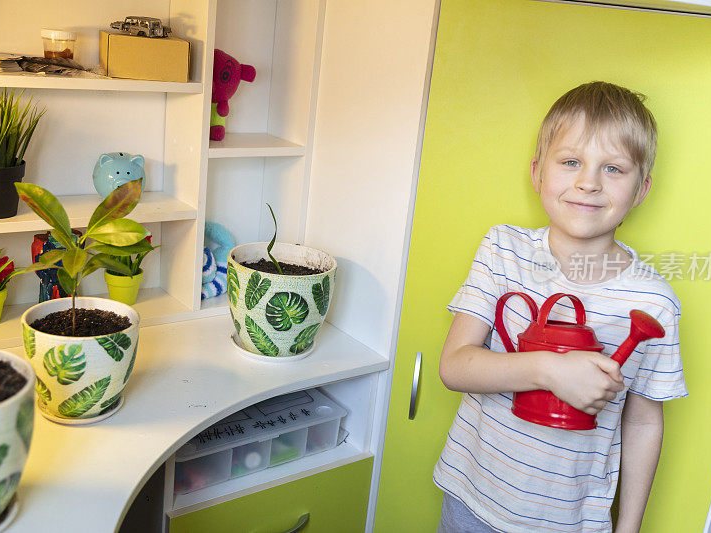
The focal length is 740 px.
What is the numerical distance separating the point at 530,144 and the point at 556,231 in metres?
0.19

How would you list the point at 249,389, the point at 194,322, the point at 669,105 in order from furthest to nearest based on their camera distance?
the point at 194,322, the point at 249,389, the point at 669,105

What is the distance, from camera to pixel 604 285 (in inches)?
43.9

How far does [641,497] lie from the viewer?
1.17 m

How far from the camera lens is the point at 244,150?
5.26 ft

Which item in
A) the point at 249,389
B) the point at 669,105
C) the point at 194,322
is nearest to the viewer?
the point at 669,105

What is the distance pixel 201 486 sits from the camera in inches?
57.4

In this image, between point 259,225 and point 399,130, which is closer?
point 399,130

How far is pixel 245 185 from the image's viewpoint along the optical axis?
1.83 meters

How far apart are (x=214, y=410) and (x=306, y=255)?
18.3 inches

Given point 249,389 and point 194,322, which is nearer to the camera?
point 249,389

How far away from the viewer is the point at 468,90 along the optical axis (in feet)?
4.40

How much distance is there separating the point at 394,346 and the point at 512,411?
1.62 ft

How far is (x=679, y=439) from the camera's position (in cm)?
118

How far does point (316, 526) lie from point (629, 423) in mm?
763

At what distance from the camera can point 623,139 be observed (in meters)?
1.06

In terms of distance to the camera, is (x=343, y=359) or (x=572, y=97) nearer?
(x=572, y=97)

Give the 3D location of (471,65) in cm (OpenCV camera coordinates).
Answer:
(21, -36, 133)

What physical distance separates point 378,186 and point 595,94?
55cm

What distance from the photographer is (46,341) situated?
108 cm

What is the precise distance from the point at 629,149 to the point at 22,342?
112 centimetres

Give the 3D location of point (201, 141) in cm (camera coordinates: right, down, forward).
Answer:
(-32, -26, 154)

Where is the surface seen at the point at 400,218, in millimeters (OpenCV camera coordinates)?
(91, -97, 1496)
